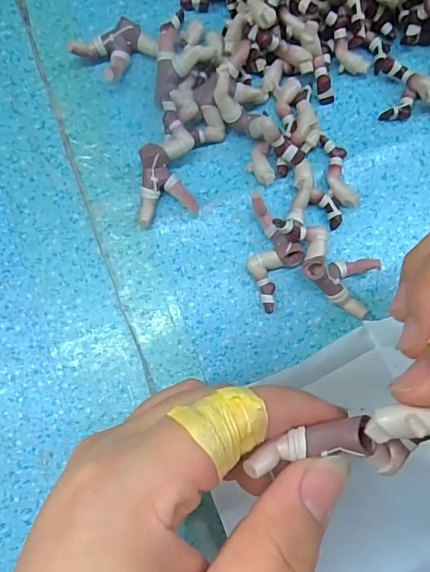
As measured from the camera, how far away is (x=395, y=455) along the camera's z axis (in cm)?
12.5

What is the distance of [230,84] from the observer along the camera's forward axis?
197 mm

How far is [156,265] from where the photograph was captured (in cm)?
20.4

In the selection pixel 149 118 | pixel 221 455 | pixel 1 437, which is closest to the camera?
pixel 221 455

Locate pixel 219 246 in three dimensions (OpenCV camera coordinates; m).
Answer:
(0.002, -0.019, 0.207)

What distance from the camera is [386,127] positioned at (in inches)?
8.64

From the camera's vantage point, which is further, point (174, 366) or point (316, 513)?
point (174, 366)

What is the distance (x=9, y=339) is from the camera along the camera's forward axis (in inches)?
7.73

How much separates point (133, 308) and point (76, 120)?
98 mm

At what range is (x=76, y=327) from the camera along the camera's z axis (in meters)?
0.198

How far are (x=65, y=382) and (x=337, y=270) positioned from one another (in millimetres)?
135

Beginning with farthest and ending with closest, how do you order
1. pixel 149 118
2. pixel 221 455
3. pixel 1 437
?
pixel 149 118
pixel 1 437
pixel 221 455

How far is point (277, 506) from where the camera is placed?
0.111 metres

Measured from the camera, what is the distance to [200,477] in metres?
0.104

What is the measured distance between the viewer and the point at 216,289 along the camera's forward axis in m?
0.204

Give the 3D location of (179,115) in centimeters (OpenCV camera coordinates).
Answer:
(-1.7, -8.0, 20.1)

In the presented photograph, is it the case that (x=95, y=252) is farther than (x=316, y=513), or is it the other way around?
(x=95, y=252)

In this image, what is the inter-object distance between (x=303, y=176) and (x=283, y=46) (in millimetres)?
63

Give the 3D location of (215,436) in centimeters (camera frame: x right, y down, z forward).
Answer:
(0.0, 3.8, 10.9)

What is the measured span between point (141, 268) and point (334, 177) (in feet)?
0.339

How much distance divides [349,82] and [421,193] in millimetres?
69

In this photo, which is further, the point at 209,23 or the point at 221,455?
the point at 209,23
